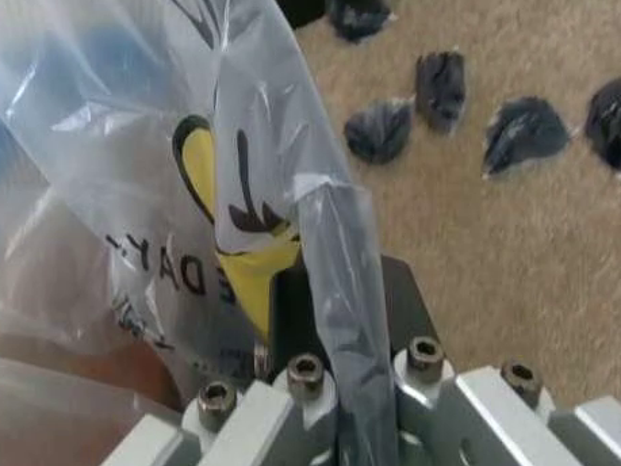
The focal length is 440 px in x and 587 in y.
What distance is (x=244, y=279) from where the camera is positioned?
0.133 m

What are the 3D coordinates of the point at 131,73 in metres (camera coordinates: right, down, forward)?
(-0.062, -0.041, 0.148)

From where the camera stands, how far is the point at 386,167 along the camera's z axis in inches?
15.74

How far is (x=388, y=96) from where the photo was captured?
41.6 centimetres

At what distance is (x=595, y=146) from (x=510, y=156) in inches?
2.21

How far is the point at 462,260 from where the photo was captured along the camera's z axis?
0.354 meters

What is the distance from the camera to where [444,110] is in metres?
0.392

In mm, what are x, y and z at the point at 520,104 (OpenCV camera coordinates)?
(169, -77, 367)

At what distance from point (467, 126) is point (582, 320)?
14.4 cm

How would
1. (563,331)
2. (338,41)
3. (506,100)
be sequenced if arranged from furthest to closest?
(338,41), (506,100), (563,331)

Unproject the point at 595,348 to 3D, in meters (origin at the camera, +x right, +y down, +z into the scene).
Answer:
(0.190, 0.058, 0.301)

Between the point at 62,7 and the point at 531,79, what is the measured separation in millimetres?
348

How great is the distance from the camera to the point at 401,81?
0.415 m

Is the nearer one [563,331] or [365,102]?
[563,331]

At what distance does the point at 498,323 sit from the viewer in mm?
332

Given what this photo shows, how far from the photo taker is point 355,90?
0.432m

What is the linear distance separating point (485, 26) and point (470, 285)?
0.574ft

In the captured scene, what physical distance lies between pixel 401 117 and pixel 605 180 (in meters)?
0.160

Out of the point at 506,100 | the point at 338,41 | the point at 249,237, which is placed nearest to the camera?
the point at 249,237

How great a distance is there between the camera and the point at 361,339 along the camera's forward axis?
0.301 feet

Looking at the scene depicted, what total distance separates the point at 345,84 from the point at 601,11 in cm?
20.9

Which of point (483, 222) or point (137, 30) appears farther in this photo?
point (483, 222)

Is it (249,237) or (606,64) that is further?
(606,64)
